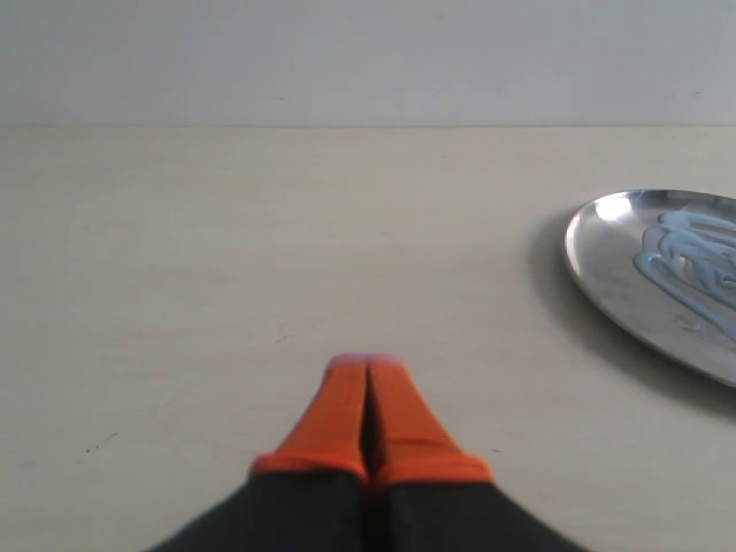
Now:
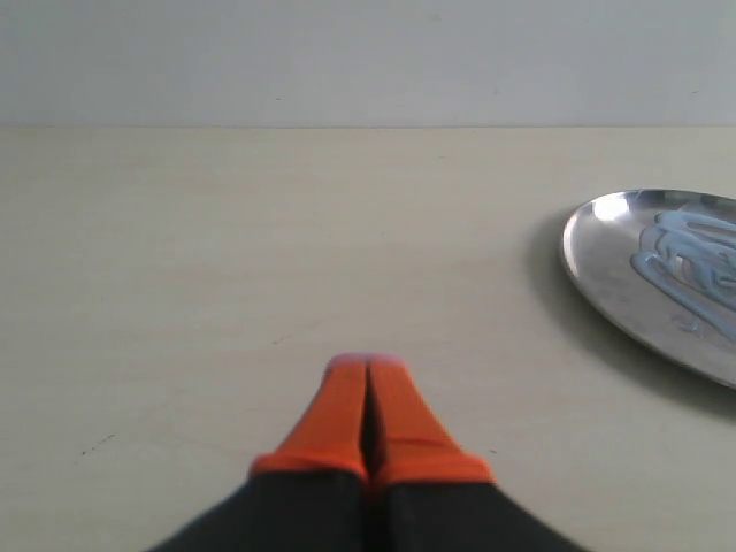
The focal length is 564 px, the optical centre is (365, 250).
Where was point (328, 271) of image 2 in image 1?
[330, 271]
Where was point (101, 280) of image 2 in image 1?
[104, 279]
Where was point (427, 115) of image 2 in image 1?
[429, 115]
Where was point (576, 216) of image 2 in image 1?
[579, 216]
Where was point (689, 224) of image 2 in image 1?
[692, 224]
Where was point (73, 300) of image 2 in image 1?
[75, 300]
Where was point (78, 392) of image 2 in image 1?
[80, 391]
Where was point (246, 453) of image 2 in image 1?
[248, 452]
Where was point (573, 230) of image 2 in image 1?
[575, 230]
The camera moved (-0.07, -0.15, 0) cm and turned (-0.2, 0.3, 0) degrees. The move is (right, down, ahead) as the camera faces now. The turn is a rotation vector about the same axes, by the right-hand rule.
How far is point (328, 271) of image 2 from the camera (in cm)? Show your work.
Same point in image 1: (330, 271)
Lens distortion: small
Corrected for the turn = (330, 271) rotated by (0.2, -0.3, 0) degrees = (327, 269)
Disparity in y = 269 − 271 = -2 px, too small to triangulate
Estimated depth ≈ 43.3 cm
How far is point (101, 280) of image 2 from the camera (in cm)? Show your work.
Same point in image 1: (104, 279)
Lens distortion: small
Corrected for the turn = (104, 279) rotated by (0.2, -0.3, 0) degrees = (100, 277)
Disparity in y = 277 − 280 = -3 px, too small to triangulate
Estimated depth ≈ 41.6 cm
